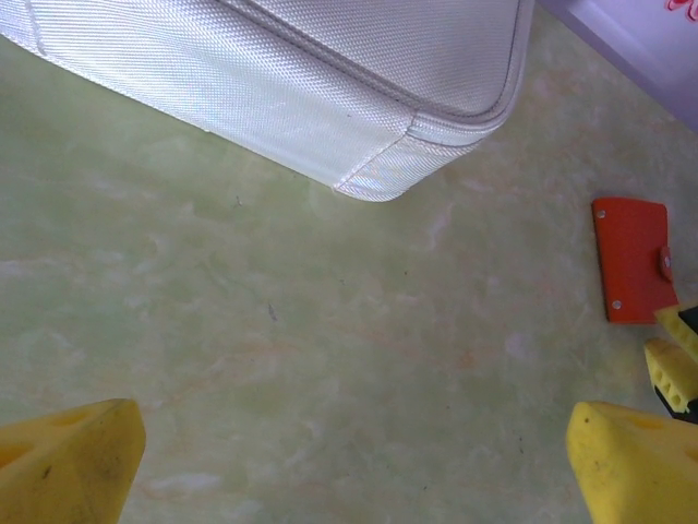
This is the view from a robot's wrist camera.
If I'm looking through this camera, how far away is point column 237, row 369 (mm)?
I'd say 216 millimetres.
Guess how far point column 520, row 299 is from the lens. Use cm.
It's 30.7 centimetres away.
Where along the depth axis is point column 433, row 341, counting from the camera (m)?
Depth: 0.269 metres.
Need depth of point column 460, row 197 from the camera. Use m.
Maybe 0.300 metres.
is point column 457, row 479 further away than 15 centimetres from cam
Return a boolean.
True
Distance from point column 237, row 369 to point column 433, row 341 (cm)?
Estimated: 12.2 centimetres.
